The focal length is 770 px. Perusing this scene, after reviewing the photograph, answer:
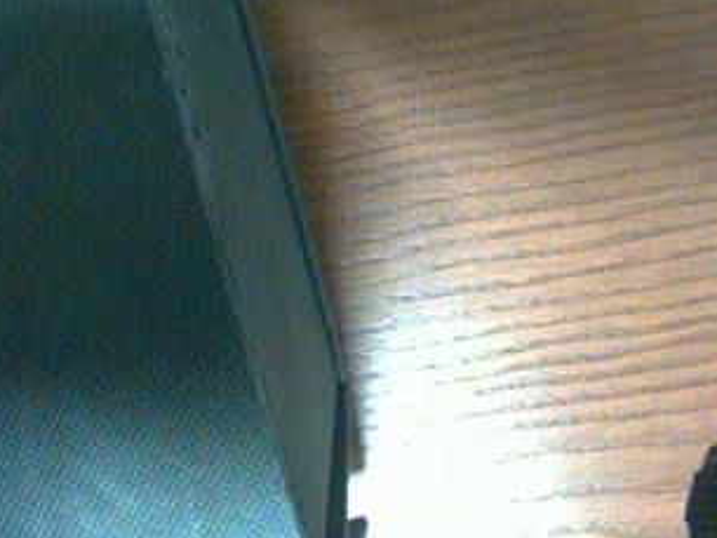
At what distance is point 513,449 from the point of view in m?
0.19

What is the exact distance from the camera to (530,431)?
187 mm

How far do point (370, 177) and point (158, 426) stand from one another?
94 millimetres

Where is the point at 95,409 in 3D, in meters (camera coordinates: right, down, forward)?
(-0.032, 0.017, 0.093)

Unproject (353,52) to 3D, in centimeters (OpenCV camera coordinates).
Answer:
(-0.1, -4.8, 16.7)

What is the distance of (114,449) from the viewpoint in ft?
0.31

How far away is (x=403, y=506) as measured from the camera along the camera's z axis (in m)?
0.19

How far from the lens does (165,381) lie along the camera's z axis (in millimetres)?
91

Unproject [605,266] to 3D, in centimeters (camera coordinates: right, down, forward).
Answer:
(5.6, -0.1, 17.8)

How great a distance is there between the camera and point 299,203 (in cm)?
17.2

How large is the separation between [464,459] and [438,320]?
3.5 centimetres

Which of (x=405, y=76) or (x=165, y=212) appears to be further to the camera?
(x=405, y=76)

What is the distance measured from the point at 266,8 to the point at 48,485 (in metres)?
0.11

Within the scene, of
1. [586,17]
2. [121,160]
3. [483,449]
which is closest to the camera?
[121,160]

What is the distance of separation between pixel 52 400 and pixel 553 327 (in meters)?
0.12

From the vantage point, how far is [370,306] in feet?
0.59

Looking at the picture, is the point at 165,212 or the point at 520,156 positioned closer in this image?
the point at 165,212

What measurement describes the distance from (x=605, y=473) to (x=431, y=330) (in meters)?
0.06

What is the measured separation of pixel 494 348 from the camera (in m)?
0.18

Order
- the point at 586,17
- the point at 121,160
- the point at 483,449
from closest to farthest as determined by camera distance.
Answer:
the point at 121,160, the point at 586,17, the point at 483,449

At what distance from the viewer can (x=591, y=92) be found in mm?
170

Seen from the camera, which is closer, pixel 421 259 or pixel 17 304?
pixel 17 304

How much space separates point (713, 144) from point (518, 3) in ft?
0.18
